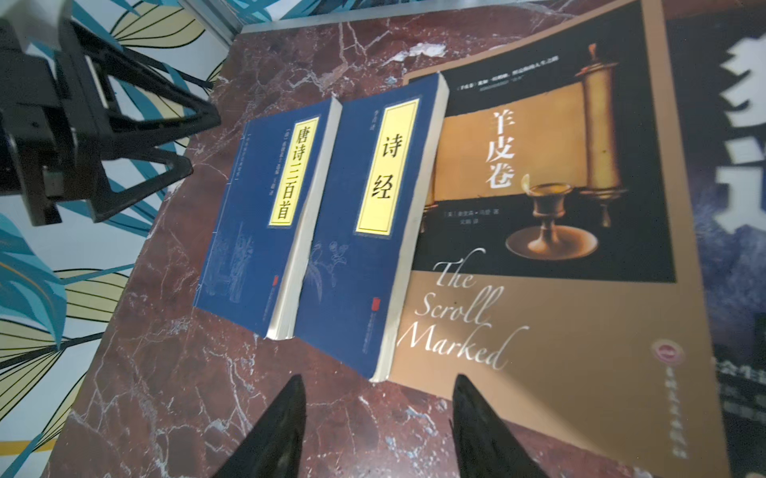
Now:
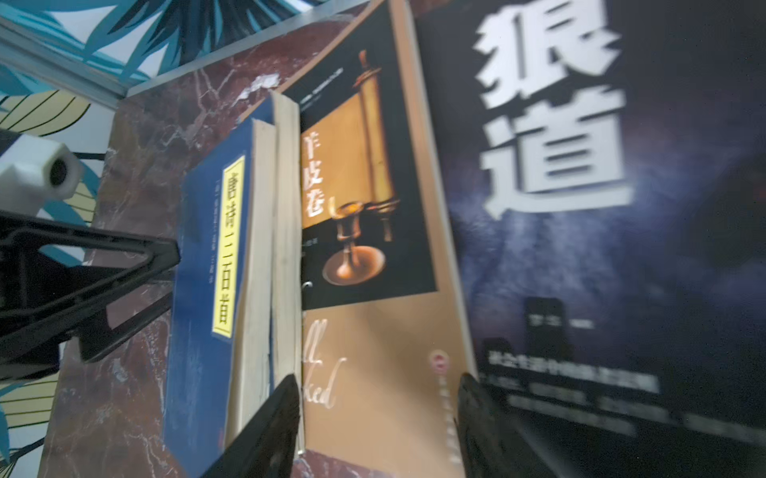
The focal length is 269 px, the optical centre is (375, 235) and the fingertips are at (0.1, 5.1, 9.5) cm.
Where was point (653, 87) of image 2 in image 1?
out of view
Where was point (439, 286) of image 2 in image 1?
[678, 278]
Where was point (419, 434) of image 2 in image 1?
[631, 419]
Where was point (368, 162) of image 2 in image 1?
[585, 148]
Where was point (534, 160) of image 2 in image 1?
out of view
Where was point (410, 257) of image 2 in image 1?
[635, 246]
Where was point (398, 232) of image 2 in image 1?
[620, 220]
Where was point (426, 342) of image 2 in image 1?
[650, 330]
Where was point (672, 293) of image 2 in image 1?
out of view
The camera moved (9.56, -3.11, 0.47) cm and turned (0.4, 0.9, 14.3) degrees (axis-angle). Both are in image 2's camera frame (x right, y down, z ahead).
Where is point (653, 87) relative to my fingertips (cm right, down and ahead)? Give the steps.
Same point in image 1: out of view, so can't triangulate
Estimated depth ~ 9.2 cm
Right of the camera ~ 9.5 cm
Down from the camera ~ -4.7 cm
Offset = (right, down, depth) - fingertips = (9.5, -4.7, 9.2) - (0.1, 5.1, 9.5) = (9.4, -9.8, -0.3) cm
Would closing now pinch that exact spot? no
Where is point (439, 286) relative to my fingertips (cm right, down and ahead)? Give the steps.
Same point in image 1: (678, 278)
Lens distortion: small
Without the rotation = (678, 278) rotated by (-0.4, -0.9, -14.3) degrees = (670, 205)
Disparity in x = 670 - 439 = 231 px
Pixels from centre = 670 - 375 = 295 px
Depth = (focal length * move right - pixels from centre * move ahead) / disparity = (269 * 9.56 - 295 * 0.47) / 231 = (2571.64 - 138.65) / 231 = 2432.99 / 231 = 10.5 cm
Right of the camera = (x - centre x) * depth / focal length = (439 - 375) * 10.5 / 269 = 2.5 cm
Down from the camera = (y - centre y) * depth / focal length = (286 - 235) * 10.5 / 269 = 2.0 cm
Offset = (right, down, depth) - fingertips = (2.5, 2.0, 10.5) - (0.1, 5.1, 9.5) = (2.4, -3.1, 1.0) cm
Would closing now pinch that exact spot? no
